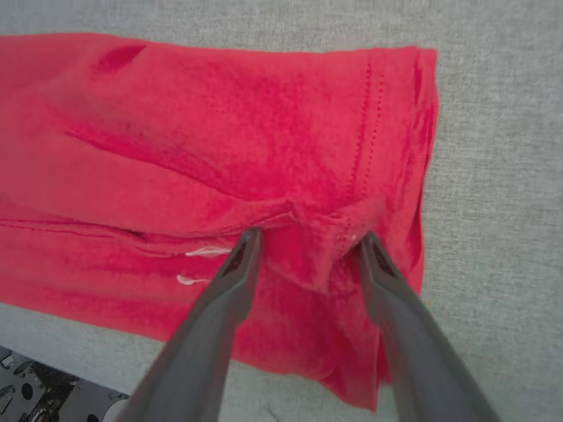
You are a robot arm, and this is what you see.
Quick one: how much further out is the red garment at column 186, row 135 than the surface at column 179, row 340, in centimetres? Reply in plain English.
Along the optical axis, the red garment at column 186, row 135 is offset behind the surface at column 179, row 340 by 5.2 centimeters.

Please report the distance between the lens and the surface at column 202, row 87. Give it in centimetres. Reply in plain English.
The distance between the lens and the surface at column 202, row 87 is 11.7 centimeters.

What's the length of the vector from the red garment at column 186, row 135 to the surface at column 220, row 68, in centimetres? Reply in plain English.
The 3D distance between the red garment at column 186, row 135 and the surface at column 220, row 68 comes to 3.0 centimeters.

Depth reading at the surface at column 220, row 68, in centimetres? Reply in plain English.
The surface at column 220, row 68 appears at a camera distance of 11.5 centimeters.

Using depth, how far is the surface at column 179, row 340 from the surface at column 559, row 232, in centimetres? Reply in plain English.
The estimated distance from the surface at column 559, row 232 to the surface at column 179, row 340 is 12.8 centimeters.

